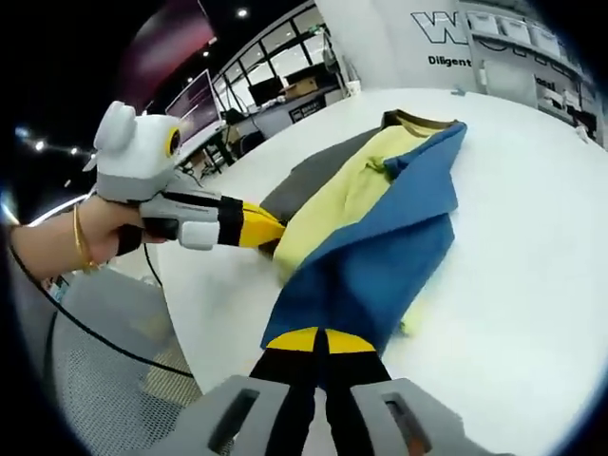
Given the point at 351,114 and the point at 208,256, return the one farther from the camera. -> The point at 351,114.
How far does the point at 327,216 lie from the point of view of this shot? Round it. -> ~17 cm.
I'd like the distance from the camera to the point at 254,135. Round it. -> ~229 cm.
